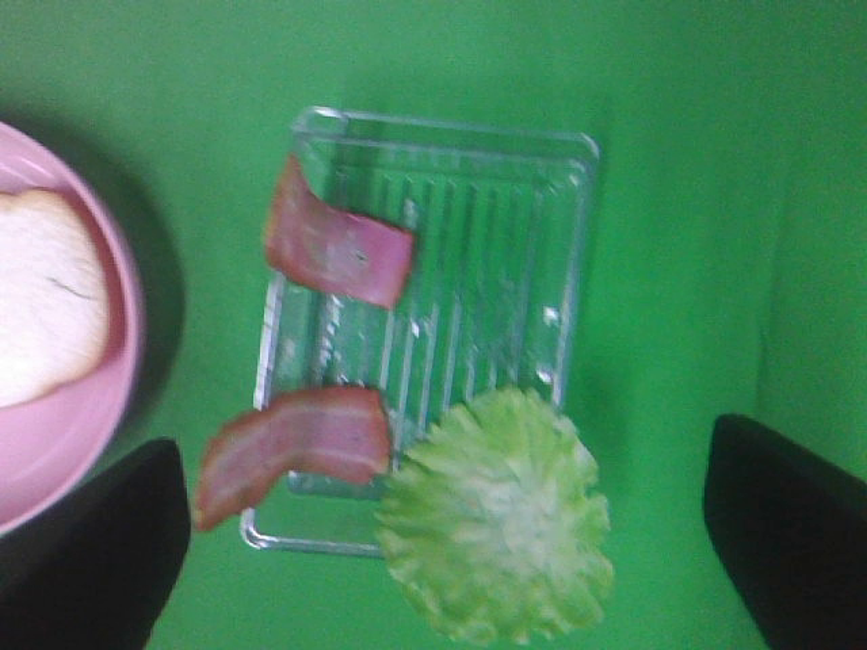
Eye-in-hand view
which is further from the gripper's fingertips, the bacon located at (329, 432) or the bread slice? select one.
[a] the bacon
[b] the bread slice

[b] the bread slice

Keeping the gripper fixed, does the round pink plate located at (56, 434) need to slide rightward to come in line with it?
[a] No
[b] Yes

[b] Yes

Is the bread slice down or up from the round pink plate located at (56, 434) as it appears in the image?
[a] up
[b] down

[a] up

